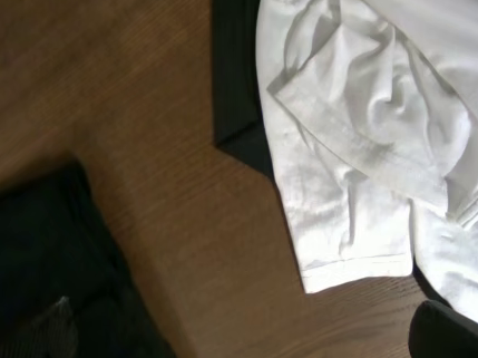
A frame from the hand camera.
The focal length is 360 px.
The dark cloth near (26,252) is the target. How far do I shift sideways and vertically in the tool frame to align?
The gripper should go 18.5 centimeters to the left and 10.9 centimeters down.
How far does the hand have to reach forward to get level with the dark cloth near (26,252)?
18.1 centimeters more.
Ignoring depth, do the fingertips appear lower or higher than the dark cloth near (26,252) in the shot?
In the shot, the fingertips appear lower than the dark cloth near (26,252).
